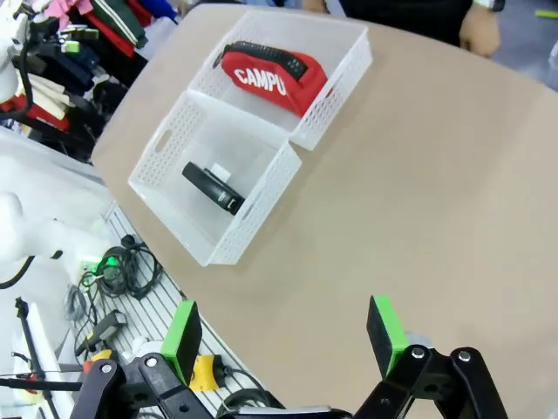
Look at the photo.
Where along the depth axis is the surface at (391, 112), counting from the camera? Roughly is fine. Write numbers in words. -> forty-three centimetres
which is deeper the surface at (414, 113) or the surface at (384, 307) -> the surface at (414, 113)
Tell me the distance from the viewpoint to the surface at (274, 277). Roughly is fine. Write numbers in words. -> forty-five centimetres
Give me the depth of the surface at (364, 398). Roughly is fine. Write numbers in words. -> thirty-four centimetres
